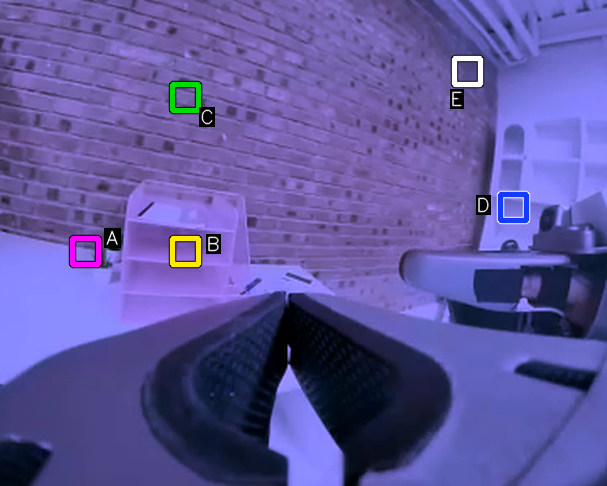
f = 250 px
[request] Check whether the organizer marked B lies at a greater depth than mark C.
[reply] Nope
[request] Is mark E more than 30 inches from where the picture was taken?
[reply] Yep
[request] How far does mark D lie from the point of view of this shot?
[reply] 71.4 inches
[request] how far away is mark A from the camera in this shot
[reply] 26.9 inches
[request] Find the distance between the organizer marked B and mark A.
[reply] 19.1 inches
